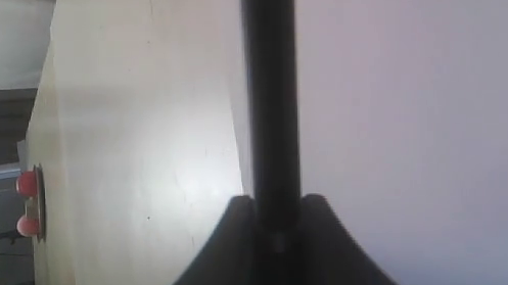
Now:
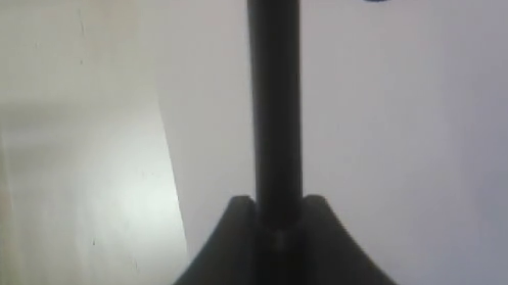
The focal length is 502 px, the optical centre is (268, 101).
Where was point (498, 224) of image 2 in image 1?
out of view
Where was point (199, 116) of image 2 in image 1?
hidden
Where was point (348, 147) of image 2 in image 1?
[431, 124]
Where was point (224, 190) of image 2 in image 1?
hidden
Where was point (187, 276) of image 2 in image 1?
on the gripper
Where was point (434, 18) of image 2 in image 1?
out of view
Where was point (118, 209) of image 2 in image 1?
[176, 185]
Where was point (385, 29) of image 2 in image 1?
[482, 5]
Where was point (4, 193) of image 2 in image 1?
[58, 169]
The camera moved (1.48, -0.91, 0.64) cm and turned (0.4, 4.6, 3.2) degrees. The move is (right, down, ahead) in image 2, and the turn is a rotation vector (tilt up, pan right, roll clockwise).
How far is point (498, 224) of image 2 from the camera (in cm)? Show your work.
In image 1: out of view, so can't triangulate
Depth by eye ≈ 12.3 cm
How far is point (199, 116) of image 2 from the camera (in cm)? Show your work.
In image 1: hidden, so can't triangulate
Depth by eye ≈ 25.8 cm
